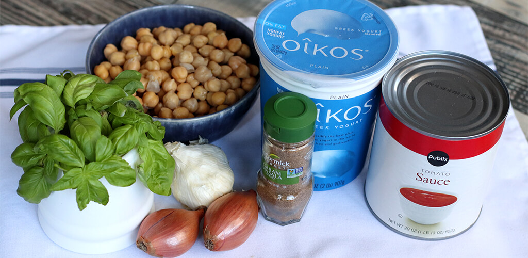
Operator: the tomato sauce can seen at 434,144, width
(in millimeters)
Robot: Approximately 98 mm.
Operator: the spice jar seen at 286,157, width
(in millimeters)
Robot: Approximately 40 mm.
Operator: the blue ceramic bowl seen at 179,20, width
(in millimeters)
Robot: Approximately 151 mm.
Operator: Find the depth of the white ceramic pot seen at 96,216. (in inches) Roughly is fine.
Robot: Approximately 24 in.
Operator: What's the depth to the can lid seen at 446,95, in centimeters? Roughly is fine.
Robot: Approximately 62 cm.
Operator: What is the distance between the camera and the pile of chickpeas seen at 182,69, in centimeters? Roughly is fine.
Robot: Approximately 72 cm.
